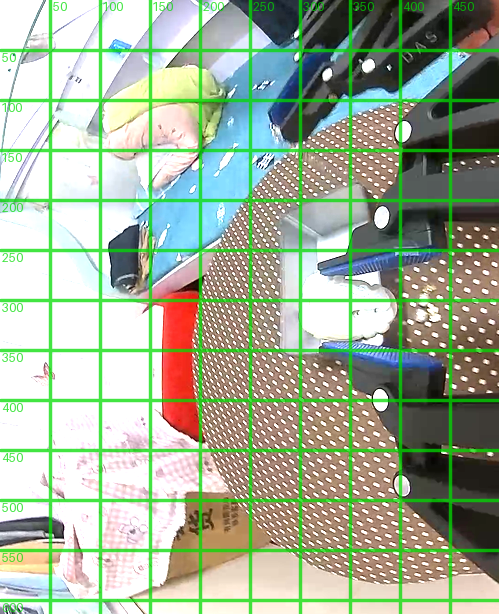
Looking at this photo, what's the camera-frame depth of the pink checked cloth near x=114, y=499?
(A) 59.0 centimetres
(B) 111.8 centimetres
A
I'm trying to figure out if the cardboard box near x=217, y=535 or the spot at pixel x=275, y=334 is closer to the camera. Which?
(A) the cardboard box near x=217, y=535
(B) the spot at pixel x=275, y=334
B
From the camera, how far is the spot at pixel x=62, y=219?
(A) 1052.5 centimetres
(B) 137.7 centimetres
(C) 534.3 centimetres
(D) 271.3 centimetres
B
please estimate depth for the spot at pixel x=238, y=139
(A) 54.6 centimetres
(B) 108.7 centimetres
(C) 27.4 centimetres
B
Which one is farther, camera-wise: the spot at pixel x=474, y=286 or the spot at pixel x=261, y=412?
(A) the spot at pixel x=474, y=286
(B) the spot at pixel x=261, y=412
B
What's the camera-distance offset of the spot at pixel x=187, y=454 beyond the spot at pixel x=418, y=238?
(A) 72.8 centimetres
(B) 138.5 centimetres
A
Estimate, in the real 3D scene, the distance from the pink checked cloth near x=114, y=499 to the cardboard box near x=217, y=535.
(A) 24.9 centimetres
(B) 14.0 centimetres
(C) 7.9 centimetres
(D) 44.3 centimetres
D
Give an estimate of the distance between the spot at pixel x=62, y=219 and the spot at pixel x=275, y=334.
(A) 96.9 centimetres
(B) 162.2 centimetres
B
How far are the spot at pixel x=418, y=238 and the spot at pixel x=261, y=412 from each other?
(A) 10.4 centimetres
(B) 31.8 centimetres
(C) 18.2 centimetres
B
